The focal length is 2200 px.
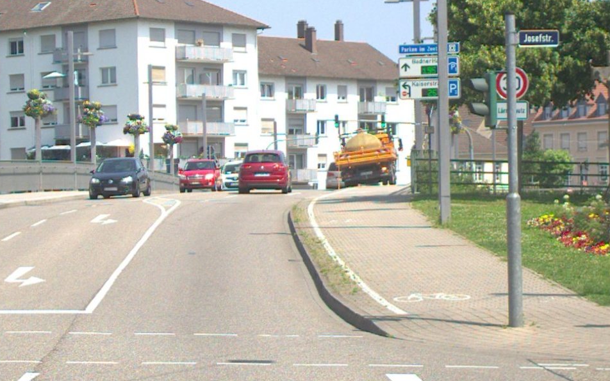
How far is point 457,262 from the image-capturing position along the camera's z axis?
36.4m

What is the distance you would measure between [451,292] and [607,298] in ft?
9.63

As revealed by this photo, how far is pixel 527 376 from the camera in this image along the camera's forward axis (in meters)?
20.0

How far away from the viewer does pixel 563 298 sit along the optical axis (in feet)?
93.4

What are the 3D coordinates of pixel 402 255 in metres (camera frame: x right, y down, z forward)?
(1.73, 1.16, 39.31)

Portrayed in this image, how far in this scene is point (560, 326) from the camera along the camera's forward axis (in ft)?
82.2

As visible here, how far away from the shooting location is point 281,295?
3228 centimetres

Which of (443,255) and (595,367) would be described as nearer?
(595,367)

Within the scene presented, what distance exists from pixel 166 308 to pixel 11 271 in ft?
28.0

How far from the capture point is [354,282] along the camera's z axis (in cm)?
3286

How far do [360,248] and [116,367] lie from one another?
21.3 metres

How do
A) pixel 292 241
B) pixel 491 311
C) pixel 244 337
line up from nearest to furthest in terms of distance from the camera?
pixel 244 337 → pixel 491 311 → pixel 292 241

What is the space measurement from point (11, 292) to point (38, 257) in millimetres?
8619

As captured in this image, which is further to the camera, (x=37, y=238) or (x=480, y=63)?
(x=480, y=63)

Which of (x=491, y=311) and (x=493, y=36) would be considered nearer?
(x=491, y=311)

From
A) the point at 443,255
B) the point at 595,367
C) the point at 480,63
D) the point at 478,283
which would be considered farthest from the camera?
the point at 480,63

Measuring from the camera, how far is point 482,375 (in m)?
20.1

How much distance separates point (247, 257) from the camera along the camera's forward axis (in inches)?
1617

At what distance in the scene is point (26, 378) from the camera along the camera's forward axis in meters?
19.2

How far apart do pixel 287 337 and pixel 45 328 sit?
9.69 ft

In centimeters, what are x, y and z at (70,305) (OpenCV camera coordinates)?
(-315, 154, 2937)

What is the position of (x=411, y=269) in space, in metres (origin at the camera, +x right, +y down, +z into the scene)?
(1.71, 1.27, 35.52)

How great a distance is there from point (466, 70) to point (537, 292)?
24.6m
